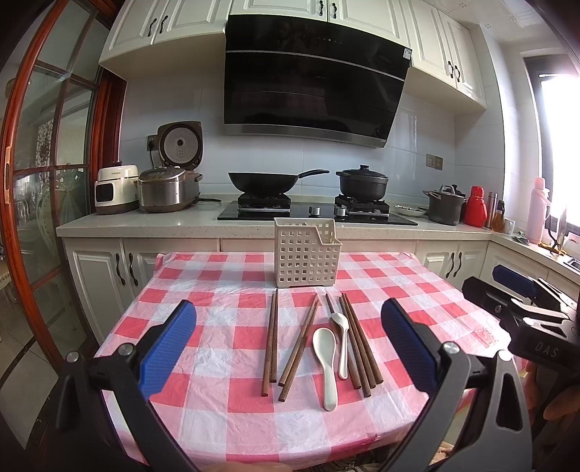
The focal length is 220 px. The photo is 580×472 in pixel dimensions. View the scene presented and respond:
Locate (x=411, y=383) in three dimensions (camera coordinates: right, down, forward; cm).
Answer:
(17.3, 20.4, 23.4)

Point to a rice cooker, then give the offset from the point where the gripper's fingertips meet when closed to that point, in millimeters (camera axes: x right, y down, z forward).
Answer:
(169, 185), offset (-487, -252, 668)

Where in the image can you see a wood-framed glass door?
(33, 181)

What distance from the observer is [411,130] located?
1229mm

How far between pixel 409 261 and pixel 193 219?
0.758 meters

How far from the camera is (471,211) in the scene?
0.980 metres

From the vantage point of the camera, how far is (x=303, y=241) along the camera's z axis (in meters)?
0.475

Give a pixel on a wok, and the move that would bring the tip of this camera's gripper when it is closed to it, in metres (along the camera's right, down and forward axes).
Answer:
(266, 181), offset (-0.087, -0.254, 0.706)

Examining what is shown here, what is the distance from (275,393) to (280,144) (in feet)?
3.857

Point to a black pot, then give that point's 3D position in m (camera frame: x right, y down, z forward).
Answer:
[362,183], at (0.313, -0.239, 0.905)

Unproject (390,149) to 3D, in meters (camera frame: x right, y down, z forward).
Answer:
(0.647, -0.571, 1.252)

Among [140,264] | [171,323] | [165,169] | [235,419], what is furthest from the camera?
[165,169]

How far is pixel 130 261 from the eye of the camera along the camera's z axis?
26.18 inches

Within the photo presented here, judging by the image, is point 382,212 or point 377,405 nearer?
point 377,405

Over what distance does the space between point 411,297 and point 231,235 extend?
53.3 cm

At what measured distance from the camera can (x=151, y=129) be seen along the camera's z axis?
102.7 cm

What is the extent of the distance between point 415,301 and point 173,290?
55.4 cm

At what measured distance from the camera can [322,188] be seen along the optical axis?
1.274 m

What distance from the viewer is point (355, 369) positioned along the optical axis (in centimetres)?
26.9

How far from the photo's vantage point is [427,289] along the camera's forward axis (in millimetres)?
497

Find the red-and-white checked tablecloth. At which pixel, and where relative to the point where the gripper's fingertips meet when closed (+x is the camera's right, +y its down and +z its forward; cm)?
(217, 406), offset (-8.6, 16.7, 7.4)

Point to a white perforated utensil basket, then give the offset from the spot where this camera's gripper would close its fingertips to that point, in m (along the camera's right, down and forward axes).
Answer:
[306,252], offset (0.037, -0.005, 0.354)

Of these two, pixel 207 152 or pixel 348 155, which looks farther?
pixel 348 155
